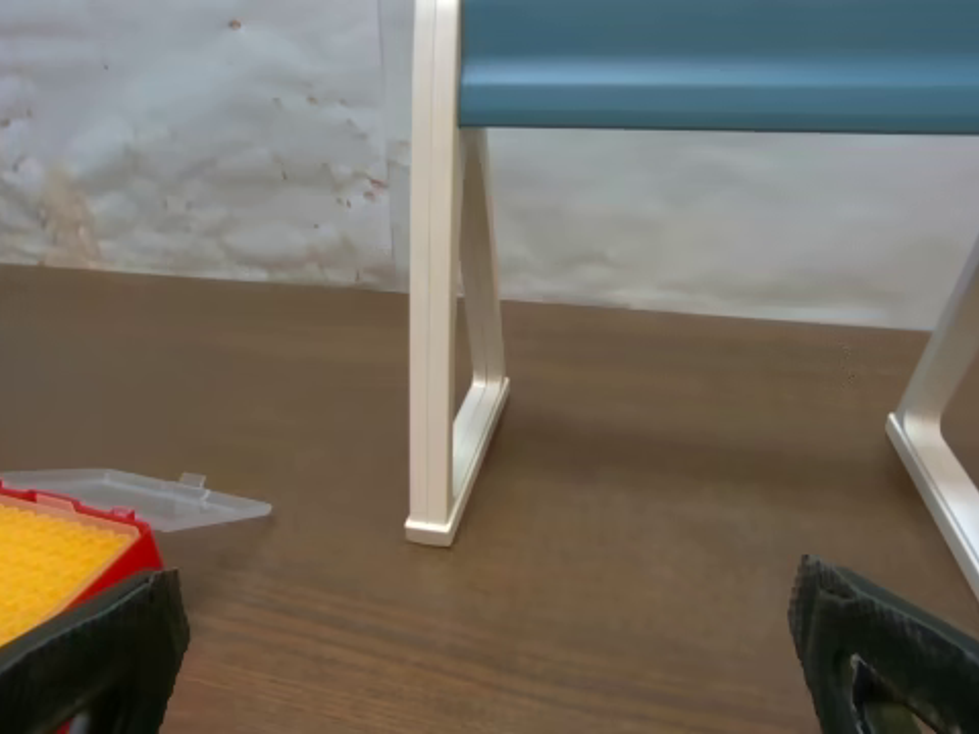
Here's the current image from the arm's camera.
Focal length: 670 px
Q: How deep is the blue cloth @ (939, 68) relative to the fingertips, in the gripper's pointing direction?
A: about 8.6 inches
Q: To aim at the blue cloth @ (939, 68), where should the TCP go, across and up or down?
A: right by 6.9 inches, up by 2.2 inches
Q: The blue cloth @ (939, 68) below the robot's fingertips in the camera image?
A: no
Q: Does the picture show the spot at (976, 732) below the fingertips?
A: yes
